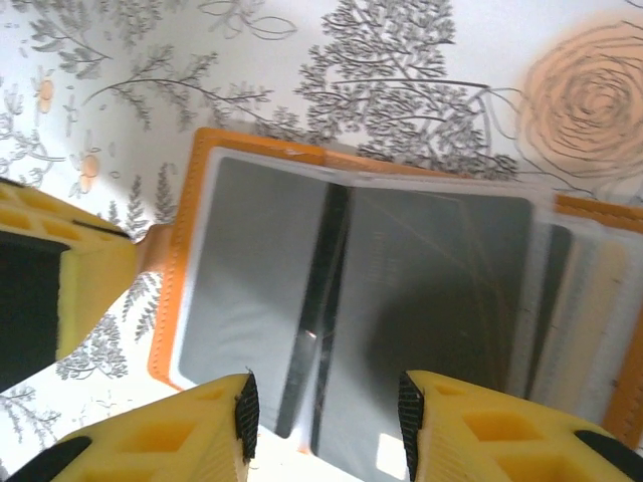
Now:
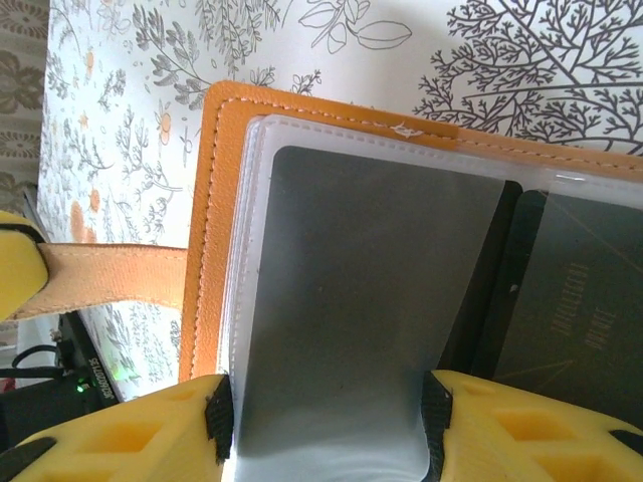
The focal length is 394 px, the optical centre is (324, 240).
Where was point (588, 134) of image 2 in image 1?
[415, 113]
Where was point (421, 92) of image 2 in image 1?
[301, 77]
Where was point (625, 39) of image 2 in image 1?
[437, 51]
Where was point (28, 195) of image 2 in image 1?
out of view
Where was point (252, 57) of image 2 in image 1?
[151, 34]
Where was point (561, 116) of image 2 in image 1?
[398, 101]
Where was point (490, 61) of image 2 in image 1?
[353, 57]
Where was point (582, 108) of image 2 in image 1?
[411, 96]
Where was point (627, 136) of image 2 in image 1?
[437, 116]
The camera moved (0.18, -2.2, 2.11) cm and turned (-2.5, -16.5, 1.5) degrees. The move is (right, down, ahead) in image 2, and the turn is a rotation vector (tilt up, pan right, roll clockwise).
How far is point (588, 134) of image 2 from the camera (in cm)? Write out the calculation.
Same point in image 1: (415, 113)
Lens distortion: small
With the camera's turn undone = (415, 113) rotated by (2.5, 16.5, -1.5) degrees = (545, 73)
Shift in y = 73 - 134 = -61 px
Pixels from centre = 73 - 240 = -167 px
Depth = (focal length · move down - pixels from centre · move ahead) / shift = (394 · (-2.2) - (-167) · 2.11) / (-61) = (-866.8 - (-352.37)) / (-61) = -514.43 / (-61) = 8.4 cm
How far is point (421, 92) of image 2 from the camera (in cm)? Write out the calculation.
Same point in image 1: (301, 77)
Lens distortion: small
With the camera's turn undone = (301, 77) rotated by (2.5, 16.5, -1.5) degrees = (412, 51)
Shift in y = 51 - 92 = -41 px
Pixels from centre = 51 - 240 = -189 px
Depth = (focal length · move down - pixels from centre · move ahead) / shift = (394 · (-2.2) - (-189) · 2.11) / (-41) = (-866.8 - (-398.79)) / (-41) = -468.01 / (-41) = 11.4 cm
